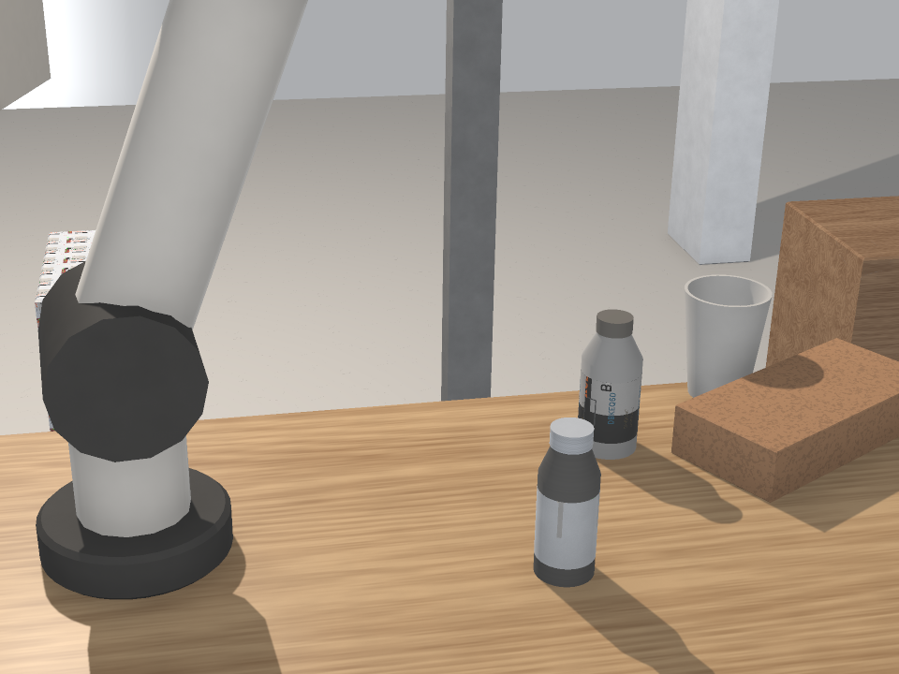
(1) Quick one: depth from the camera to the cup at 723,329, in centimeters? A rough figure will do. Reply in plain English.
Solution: From where the picture was taken, the cup at 723,329 is about 118 cm away.
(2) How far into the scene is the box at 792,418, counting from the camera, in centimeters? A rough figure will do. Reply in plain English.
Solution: Along the camera's viewing axis, the box at 792,418 is 110 cm out.
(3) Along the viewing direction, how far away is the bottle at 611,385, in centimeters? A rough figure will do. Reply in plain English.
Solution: The distance from the camera to the bottle at 611,385 is 109 cm.
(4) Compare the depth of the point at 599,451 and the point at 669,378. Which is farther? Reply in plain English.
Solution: Given the point at 599,451 and the point at 669,378, the farther one from the lens is the point at 669,378.
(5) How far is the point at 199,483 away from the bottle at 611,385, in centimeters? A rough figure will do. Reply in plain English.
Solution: Measured point to point, the point at 199,483 and the bottle at 611,385 are 34 cm apart.
